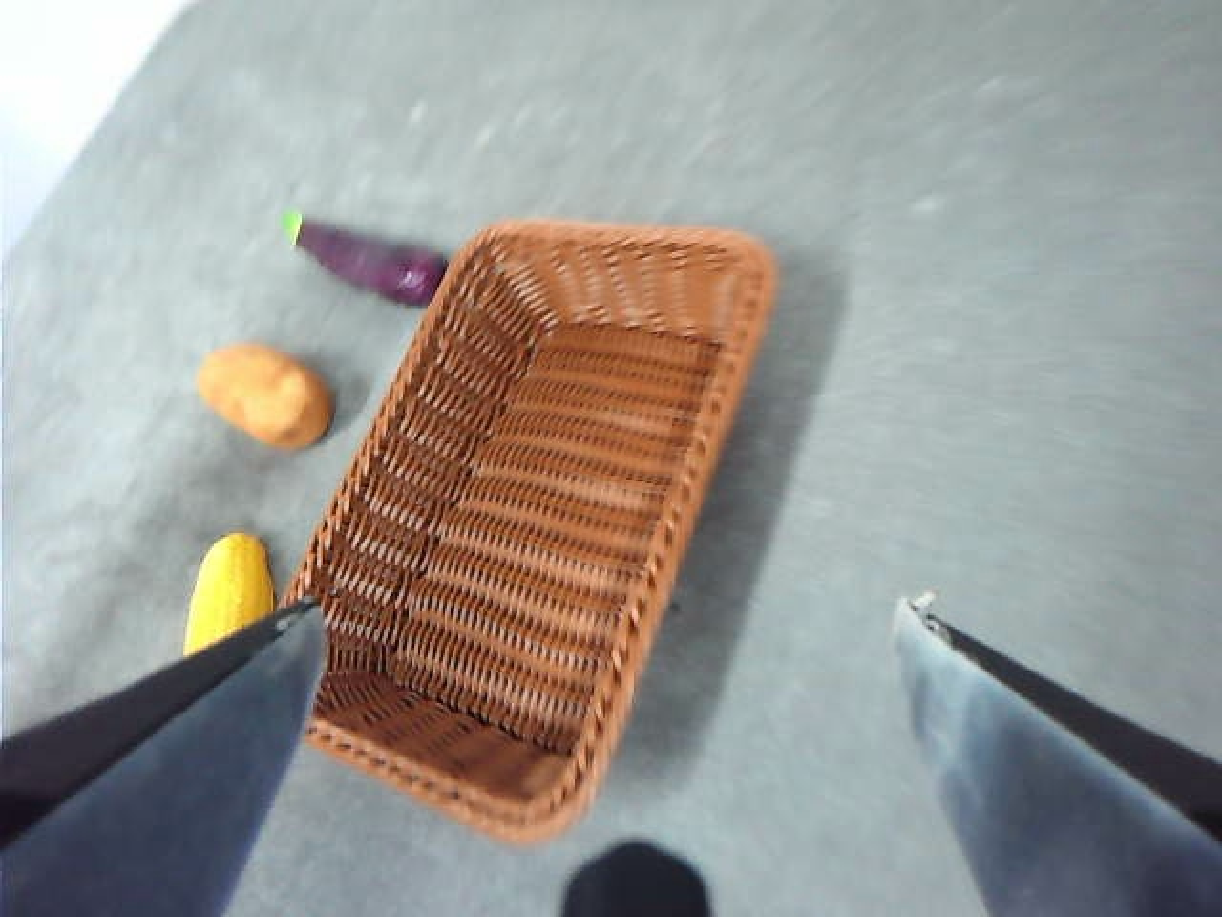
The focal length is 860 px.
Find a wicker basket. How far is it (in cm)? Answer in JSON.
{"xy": [489, 564], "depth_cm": 44.6}
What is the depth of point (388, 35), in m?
0.721
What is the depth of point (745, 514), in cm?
42.1
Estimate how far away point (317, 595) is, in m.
0.417
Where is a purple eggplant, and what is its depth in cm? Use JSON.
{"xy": [405, 272], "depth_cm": 53.3}
